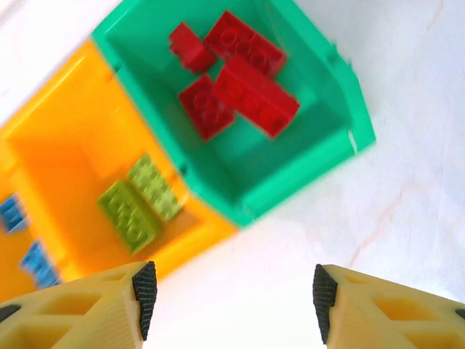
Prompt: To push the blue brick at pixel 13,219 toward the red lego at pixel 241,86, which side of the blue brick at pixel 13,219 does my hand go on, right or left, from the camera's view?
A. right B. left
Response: B

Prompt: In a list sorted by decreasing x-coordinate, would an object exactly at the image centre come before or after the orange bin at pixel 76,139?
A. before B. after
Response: A

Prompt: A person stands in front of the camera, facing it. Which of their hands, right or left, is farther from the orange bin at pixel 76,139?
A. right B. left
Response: B

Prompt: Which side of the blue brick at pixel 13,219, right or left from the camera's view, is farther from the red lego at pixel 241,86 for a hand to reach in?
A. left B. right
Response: A

